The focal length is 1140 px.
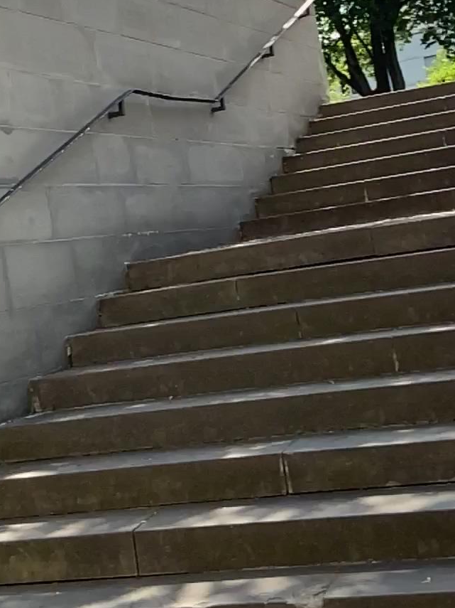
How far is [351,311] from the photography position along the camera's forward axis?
5014 millimetres

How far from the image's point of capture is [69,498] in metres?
4.23

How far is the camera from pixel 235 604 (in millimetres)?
3594

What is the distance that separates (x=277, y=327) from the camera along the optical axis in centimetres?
506

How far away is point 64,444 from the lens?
4562mm

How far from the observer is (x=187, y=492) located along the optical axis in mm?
4137
